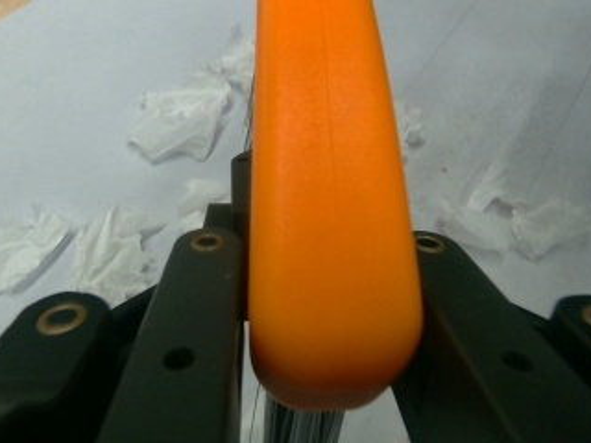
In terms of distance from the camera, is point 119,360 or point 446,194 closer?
point 119,360

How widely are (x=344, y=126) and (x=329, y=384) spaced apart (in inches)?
1.88

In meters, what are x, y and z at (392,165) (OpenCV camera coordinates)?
(0.018, -0.011, 0.079)

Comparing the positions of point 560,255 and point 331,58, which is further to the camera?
point 560,255

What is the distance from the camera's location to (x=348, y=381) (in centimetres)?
6.6

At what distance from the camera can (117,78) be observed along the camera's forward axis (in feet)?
0.881

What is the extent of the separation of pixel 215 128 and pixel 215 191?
5.0 centimetres

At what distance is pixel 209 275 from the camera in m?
0.073

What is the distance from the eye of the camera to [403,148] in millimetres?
240

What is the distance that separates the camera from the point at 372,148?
79 mm

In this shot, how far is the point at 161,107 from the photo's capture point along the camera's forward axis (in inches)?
9.88

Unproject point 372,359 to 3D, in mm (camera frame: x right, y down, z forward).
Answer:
(12, 22, 65)

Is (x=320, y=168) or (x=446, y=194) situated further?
(x=446, y=194)

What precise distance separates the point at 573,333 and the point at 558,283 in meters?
0.165

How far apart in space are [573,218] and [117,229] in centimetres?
24.3

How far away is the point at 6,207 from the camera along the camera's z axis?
21.5 centimetres

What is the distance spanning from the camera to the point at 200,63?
0.908ft
